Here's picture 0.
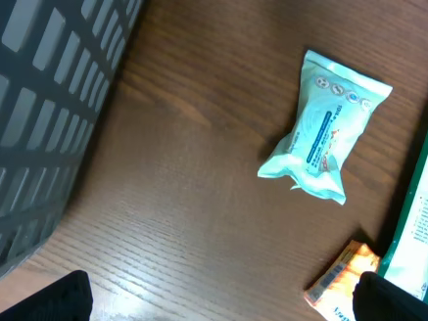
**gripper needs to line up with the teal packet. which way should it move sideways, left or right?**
right

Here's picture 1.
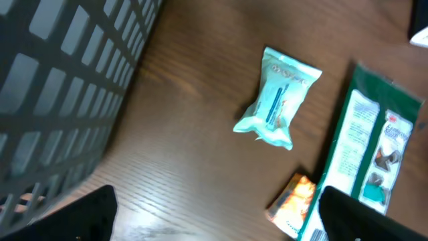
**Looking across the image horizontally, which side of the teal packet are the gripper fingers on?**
left

